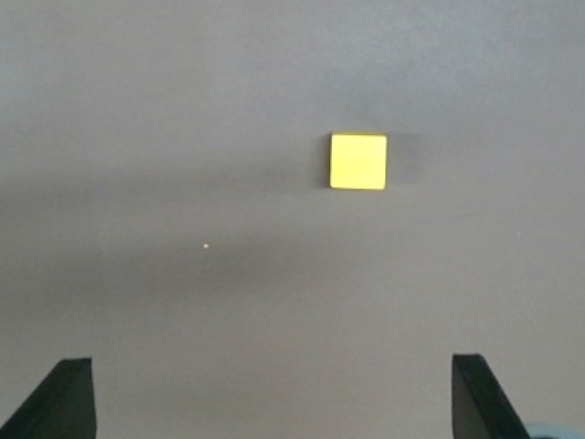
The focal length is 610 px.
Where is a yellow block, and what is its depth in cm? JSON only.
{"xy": [357, 161], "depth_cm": 55.0}
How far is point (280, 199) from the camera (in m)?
0.605
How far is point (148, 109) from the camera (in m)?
0.601
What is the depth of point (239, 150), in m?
0.602
